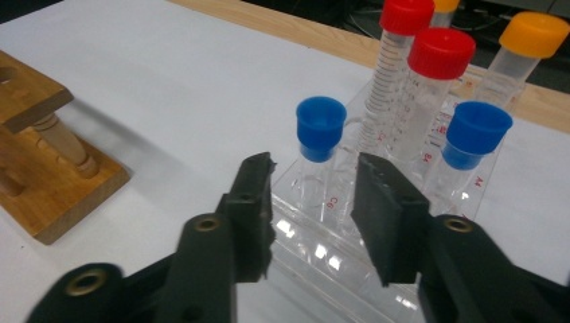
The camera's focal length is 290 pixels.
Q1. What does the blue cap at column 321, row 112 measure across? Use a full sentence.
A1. Edge to edge, the blue cap at column 321, row 112 spans 14 mm.

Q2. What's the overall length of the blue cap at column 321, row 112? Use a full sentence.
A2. The maximum extent of the blue cap at column 321, row 112 is roughly 22 mm.

